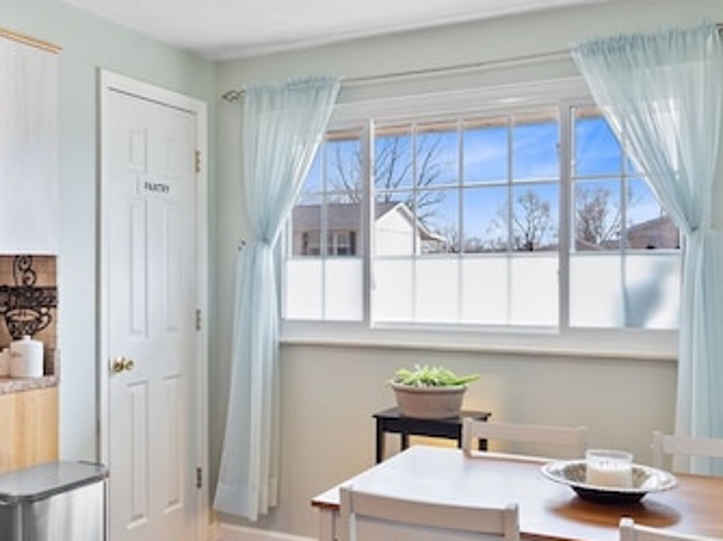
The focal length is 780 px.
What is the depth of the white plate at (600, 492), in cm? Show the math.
Opposite edges: (542, 474), (677, 482)
Actual size ≈ 36.3 cm
Size in the image = sqrt((677 - 542)^2 + (482 - 474)^2) = 135 px
Depth = focal length * actual size / size in the image = 780 * 36.3 / 135 = 209.7 cm
